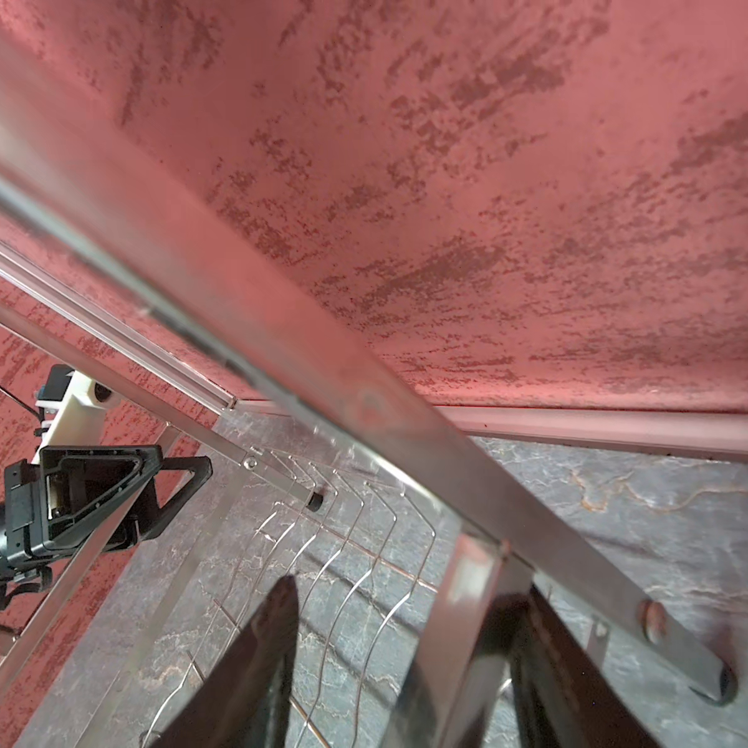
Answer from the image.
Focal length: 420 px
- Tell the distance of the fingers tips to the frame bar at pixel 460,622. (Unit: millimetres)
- 19 millimetres.
